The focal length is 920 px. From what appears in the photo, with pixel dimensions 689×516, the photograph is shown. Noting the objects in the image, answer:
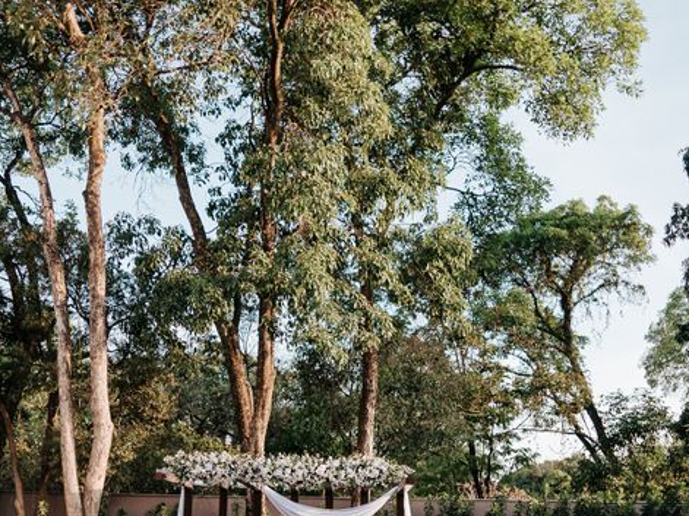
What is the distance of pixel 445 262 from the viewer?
18.3m

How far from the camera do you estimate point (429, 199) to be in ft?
61.3

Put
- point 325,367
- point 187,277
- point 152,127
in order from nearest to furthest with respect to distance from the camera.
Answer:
point 187,277 → point 152,127 → point 325,367

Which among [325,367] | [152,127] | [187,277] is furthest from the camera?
[325,367]

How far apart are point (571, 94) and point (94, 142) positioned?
10.5 meters

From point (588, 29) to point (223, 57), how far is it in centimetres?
857

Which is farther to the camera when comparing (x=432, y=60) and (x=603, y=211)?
(x=603, y=211)

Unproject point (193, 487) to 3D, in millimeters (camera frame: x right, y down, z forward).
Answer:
(-2422, 3686, 14653)

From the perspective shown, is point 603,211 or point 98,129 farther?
point 603,211

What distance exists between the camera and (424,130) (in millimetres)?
19274

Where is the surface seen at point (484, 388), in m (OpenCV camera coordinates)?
(3.97, 3.70, 26.48)

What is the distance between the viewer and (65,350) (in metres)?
16.4

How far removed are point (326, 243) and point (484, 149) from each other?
25.7 feet

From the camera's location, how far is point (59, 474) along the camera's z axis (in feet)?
71.7

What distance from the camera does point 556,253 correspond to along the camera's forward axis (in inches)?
1082

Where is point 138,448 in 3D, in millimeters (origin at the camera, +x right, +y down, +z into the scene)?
(-4942, 4553, 21781)

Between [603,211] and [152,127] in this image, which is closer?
[152,127]

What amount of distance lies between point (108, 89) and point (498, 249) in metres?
13.1

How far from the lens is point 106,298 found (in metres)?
18.6

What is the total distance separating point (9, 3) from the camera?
15.9m

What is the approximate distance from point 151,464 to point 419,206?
915 cm

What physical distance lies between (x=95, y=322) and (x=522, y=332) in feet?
48.1

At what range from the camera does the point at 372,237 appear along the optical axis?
18.3 m
